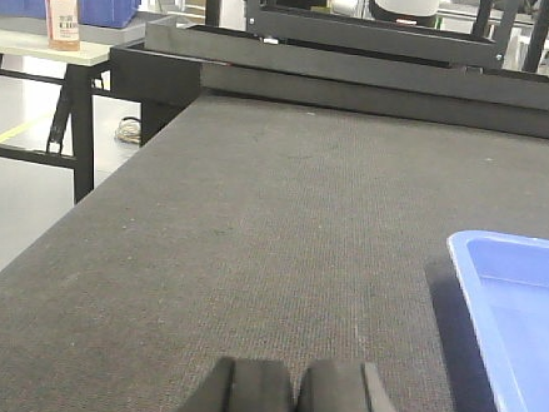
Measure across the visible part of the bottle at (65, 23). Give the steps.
Physical size ≈ 6.0 cm
Edges: (46, 25), (77, 23)
Size in pixels = √((77 - 46)² + (25 - 23)²) = 31 px
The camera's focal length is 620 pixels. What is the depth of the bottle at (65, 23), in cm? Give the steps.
Depth = focal length × physical size / size in pixels = 620 × 6.0 / 31 = 120.0 cm
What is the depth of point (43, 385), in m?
0.315
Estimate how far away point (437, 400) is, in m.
0.346
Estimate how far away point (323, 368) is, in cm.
10.7
